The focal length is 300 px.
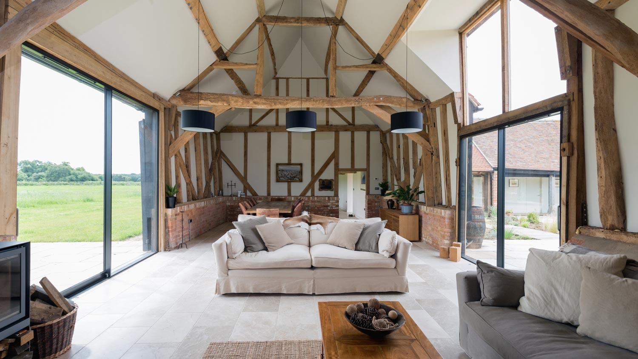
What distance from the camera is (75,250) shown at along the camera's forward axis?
12.8 feet

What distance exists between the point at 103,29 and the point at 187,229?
4430mm

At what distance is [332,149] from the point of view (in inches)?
427

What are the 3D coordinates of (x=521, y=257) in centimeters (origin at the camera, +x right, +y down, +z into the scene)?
(289, 111, 432)

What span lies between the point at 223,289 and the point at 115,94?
339 centimetres

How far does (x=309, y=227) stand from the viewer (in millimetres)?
4773

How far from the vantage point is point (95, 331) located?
295 cm

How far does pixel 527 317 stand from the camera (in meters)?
2.19

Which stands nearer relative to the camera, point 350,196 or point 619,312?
point 619,312

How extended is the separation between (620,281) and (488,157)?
136 inches

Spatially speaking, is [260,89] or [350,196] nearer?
[260,89]

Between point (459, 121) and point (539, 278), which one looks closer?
point (539, 278)

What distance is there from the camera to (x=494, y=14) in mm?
4691

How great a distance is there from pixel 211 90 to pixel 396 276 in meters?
6.15

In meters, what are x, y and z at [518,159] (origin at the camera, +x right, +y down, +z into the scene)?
(2.90, -0.29, 4.40)

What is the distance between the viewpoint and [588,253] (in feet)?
7.83

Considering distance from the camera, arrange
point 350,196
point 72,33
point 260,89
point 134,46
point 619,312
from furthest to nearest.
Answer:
point 350,196
point 260,89
point 134,46
point 72,33
point 619,312

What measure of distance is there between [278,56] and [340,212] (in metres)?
7.67

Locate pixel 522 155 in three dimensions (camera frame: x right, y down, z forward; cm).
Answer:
(291, -35, 434)

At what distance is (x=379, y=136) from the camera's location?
425 inches

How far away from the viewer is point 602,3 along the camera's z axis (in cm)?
294

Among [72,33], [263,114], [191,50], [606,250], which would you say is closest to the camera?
[606,250]

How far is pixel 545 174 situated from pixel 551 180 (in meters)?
0.13
